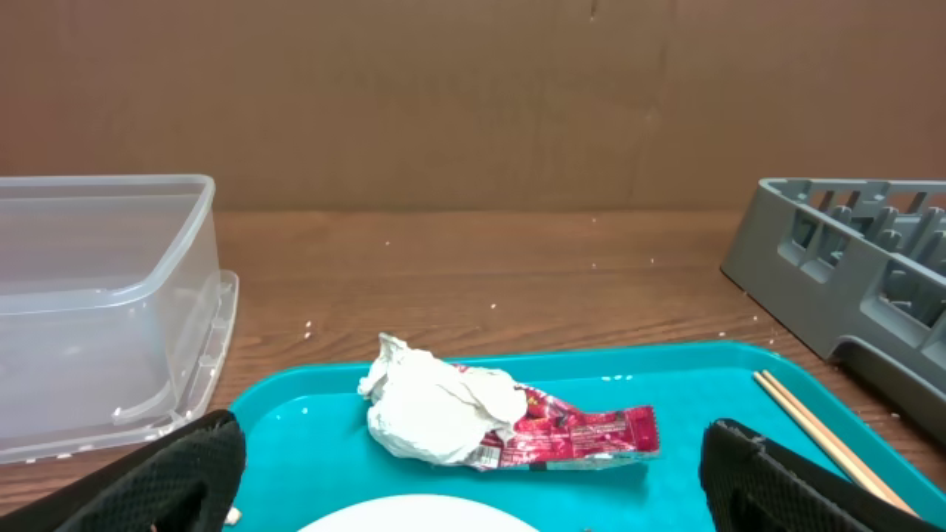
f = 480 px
I need the approach-axis distance from the fingertips to the grey dish rack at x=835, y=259.
Around 11.7 in
How far do I shift left or right to line up with the grey dish rack?
Right by 12.1 in
